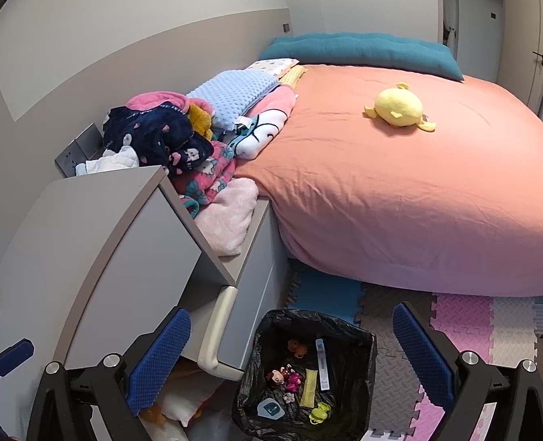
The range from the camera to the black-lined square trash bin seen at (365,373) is 50.7cm.
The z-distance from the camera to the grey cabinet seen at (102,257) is 22.2cm.
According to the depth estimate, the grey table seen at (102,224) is 24.9cm from the camera.
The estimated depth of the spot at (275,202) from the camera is 68.6cm.
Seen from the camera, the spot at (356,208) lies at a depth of 61.4cm.
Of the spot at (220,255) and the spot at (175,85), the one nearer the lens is the spot at (220,255).
